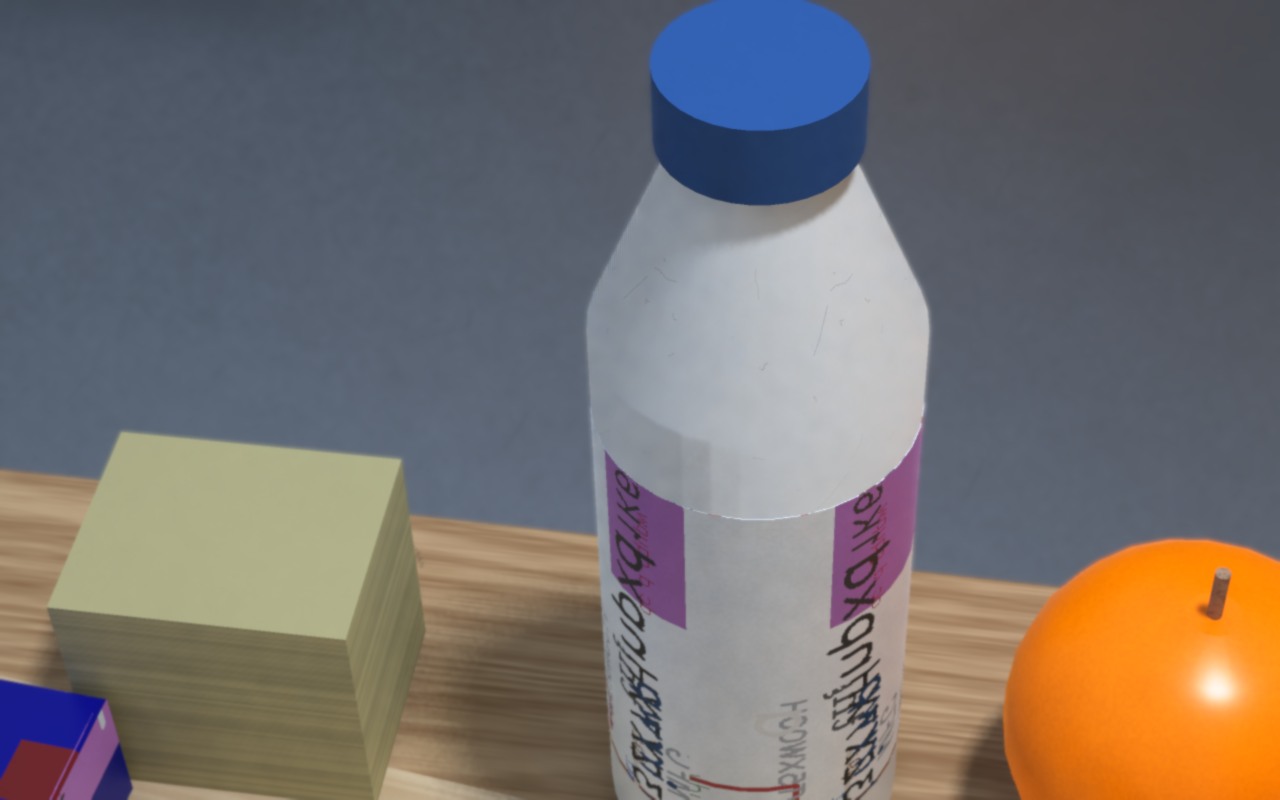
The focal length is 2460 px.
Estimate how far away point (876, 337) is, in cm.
35.2
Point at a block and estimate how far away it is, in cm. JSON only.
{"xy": [245, 614], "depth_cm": 41.4}
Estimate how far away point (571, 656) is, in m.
0.470
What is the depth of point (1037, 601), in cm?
47.6
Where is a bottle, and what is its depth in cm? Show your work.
Pixel: (756, 425)
Edges: (590, 400), (923, 400)
Size in pixels = 923 - 590 = 333 px
Actual size: about 5.0 cm
Distance from the camera = focal length * actual size / size in pixels = 2460 * 5.0 / 333 = 36.9 cm
